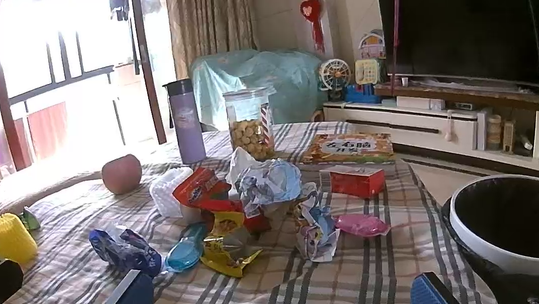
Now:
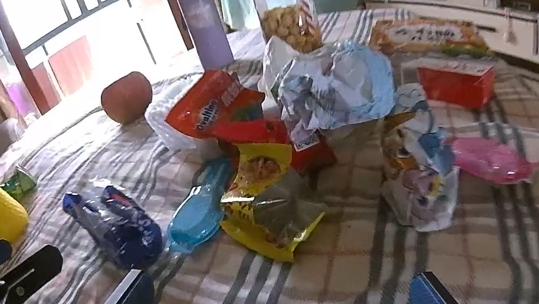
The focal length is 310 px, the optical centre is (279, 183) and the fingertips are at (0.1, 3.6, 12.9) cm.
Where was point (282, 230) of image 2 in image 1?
[237, 260]
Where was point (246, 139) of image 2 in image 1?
[219, 209]
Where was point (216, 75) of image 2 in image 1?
[203, 171]
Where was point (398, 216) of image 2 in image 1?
[302, 255]
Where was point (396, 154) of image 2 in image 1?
[297, 218]
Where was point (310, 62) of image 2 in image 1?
[257, 170]
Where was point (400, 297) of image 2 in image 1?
[297, 287]
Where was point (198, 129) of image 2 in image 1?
[189, 201]
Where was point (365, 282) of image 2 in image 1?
[280, 282]
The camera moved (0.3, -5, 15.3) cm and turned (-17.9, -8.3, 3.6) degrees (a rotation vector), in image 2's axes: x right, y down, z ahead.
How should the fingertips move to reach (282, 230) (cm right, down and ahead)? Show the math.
Same point in image 1: (237, 260)
Lens distortion: small
With the camera's turn undone = (237, 260) rotated by (17.9, 8.3, -3.6) degrees = (285, 162)
Disparity in y = 162 - 230 = -68 px
Pixels from centre = 162 - 183 = -21 px
Depth = (focal length * move down - pixels from centre * move ahead) / disparity = (310 * (-5) - (-21) * 15.3) / (-68) = (-1550 - (-321.3)) / (-68) = -1228.7 / (-68) = 18.1 cm
Right of the camera = (x - centre x) * depth / focal length = (282 - 279) * 18.1 / 310 = 0.2 cm
Down from the camera = (y - centre y) * depth / focal length = (230 - 183) * 18.1 / 310 = 2.7 cm
From the fingertips = (right, down, depth) - fingertips = (0.2, 2.7, 18.1) - (0.1, 3.6, 12.9) = (0.1, -0.9, 5.2) cm
Would closing now pinch that exact spot? no
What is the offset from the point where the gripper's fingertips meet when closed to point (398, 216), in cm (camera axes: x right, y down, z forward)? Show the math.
Same point in image 1: (302, 255)
Lens distortion: small
With the camera's turn undone = (302, 255) rotated by (17.9, 8.3, -3.6) degrees = (349, 154)
Disparity in y = 154 - 216 = -62 px
Pixels from centre = 154 - 183 = -29 px
Depth = (focal length * move down - pixels from centre * move ahead) / disparity = (310 * (-5) - (-29) * 15.3) / (-62) = (-1550 - (-443.7)) / (-62) = -1106.3 / (-62) = 17.8 cm
Right of the camera: about 7.2 cm
Down from the camera: about 2.0 cm
From the fingertips = (right, down, depth) - fingertips = (7.2, 2.0, 17.8) - (0.1, 3.6, 12.9) = (7.1, -1.6, 4.9) cm
Would closing now pinch that exact spot? no
